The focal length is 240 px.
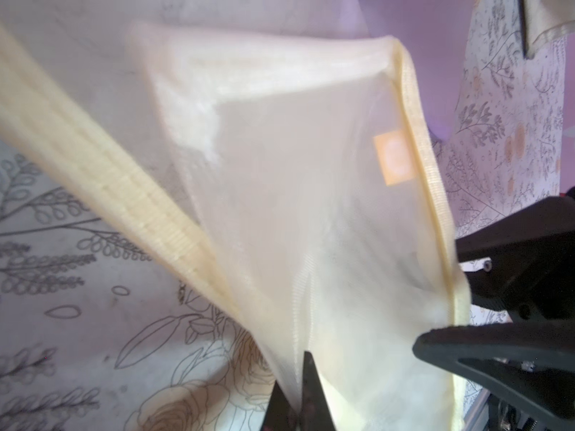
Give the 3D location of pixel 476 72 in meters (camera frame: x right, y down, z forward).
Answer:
(0.159, -0.112, 0.197)

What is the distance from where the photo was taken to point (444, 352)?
0.348 feet

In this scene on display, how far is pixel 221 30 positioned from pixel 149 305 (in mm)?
83

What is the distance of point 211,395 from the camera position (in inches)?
3.54

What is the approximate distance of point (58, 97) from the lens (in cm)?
6.5

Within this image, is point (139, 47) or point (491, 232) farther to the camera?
point (491, 232)

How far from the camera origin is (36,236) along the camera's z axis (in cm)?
6.5

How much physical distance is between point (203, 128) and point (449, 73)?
18.6 centimetres

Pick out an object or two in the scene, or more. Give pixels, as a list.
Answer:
- pouch (317, 205)

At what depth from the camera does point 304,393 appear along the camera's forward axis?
0.225 feet

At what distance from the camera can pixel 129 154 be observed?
7.2cm

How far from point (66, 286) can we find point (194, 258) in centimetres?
3.2

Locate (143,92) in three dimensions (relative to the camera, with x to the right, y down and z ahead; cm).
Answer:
(-4.0, -3.2, 7.2)

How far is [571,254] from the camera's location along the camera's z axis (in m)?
0.101

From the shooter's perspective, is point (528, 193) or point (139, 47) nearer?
point (139, 47)

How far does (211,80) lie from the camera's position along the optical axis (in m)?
0.075

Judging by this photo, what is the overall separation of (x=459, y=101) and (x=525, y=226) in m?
0.116

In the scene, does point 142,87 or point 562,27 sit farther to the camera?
point 562,27
